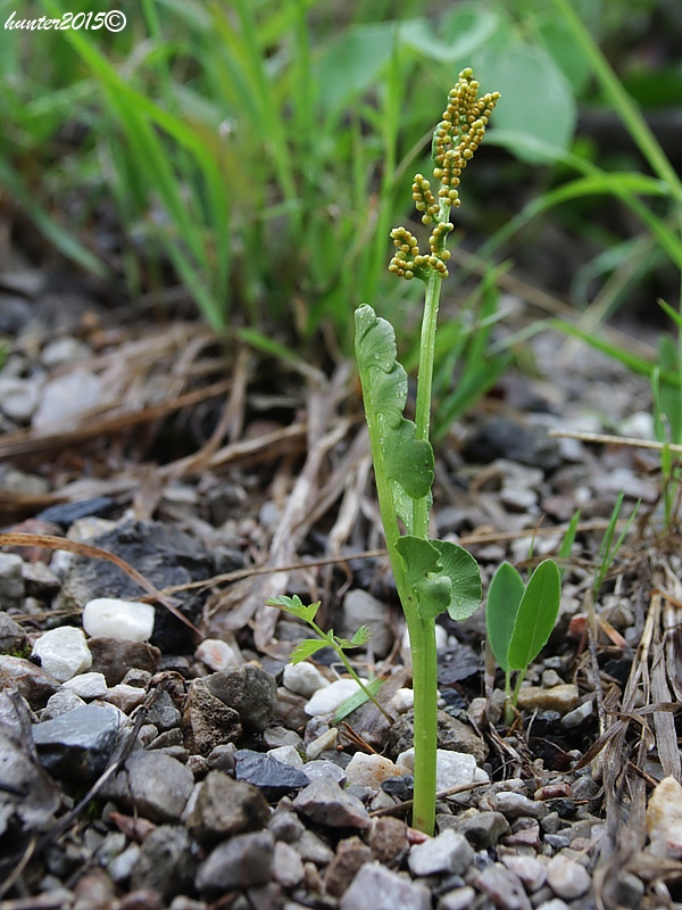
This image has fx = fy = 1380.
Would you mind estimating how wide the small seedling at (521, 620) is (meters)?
~0.010 meters.
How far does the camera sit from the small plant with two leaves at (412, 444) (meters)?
~0.171 meters.
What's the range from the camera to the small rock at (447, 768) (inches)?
~7.6 inches.
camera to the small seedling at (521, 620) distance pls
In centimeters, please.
~19.6 centimeters.
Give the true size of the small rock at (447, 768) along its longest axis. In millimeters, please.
~13 millimeters.
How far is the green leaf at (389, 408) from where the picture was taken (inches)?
~6.8 inches.
